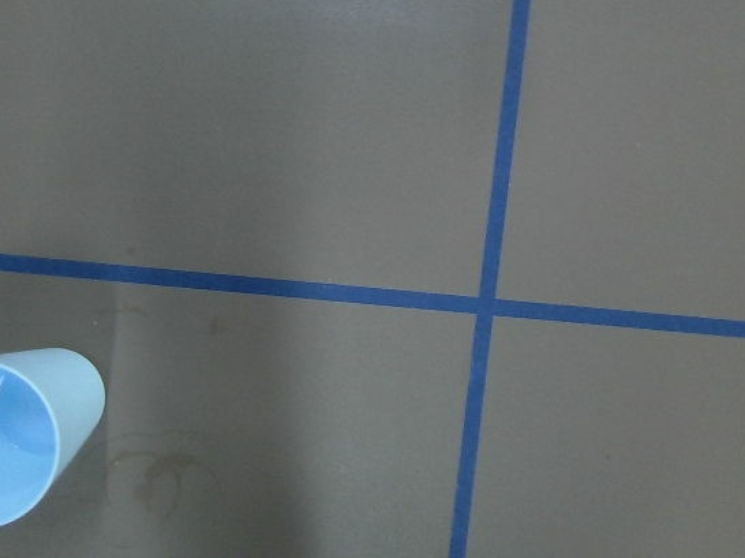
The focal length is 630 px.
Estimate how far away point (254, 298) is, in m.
0.364
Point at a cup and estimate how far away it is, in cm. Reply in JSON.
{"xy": [10, 418], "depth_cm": 35.6}
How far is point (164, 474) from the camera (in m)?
0.366
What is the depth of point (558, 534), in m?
0.372
